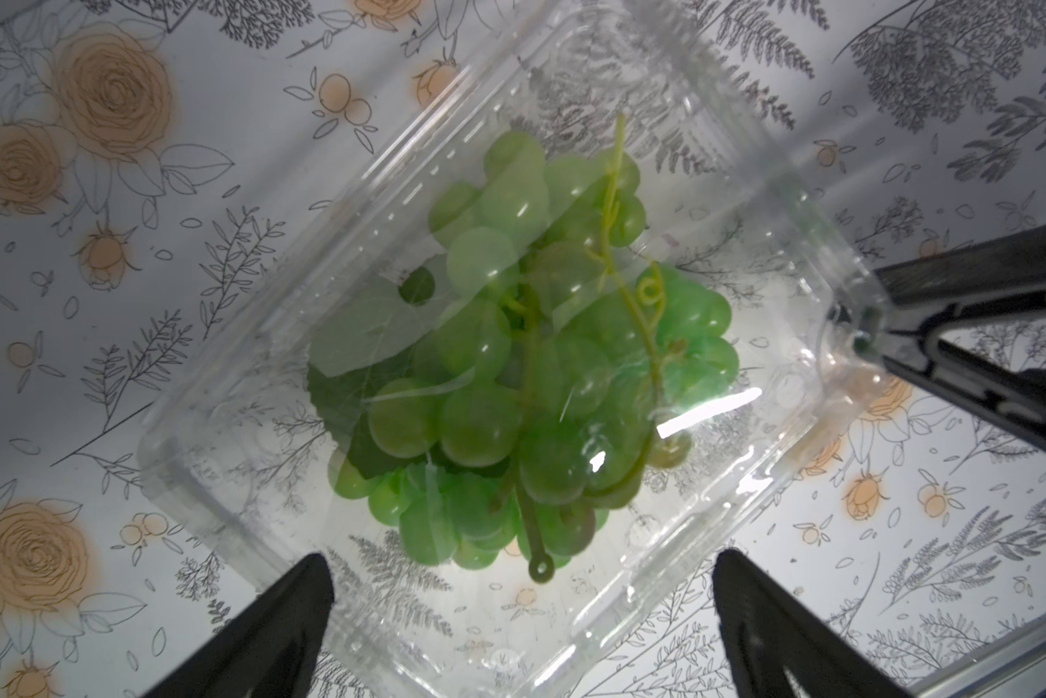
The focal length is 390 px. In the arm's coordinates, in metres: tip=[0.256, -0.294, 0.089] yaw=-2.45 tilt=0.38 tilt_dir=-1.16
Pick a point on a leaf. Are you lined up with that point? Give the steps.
Leaf: pixel (198, 161)
Going straight down, the gripper lands at: (498, 452)
Offset right in the picture ≈ -0.110 m
Offset up in the picture ≈ 0.109 m
Picture right, in the arm's axes = (cos(yaw), sin(yaw)) = (cos(-2.45), sin(-2.45)) = (-0.770, -0.638)
Picture up, in the arm's axes = (-sin(yaw), cos(yaw)) = (0.638, -0.770)
Move = offset right × picture right + offset up × picture up = -0.110 × (-0.770, -0.638) + 0.109 × (0.638, -0.770) = (0.154, -0.014) m
Goal = tip + move = (0.256, -0.294) + (0.154, -0.014) = (0.410, -0.308) m
Distance to move = √(0.154² + (-0.014)²) = 0.155 m
Lined up (within 0.02 m)? 0.155 ≥ 0.02, so no
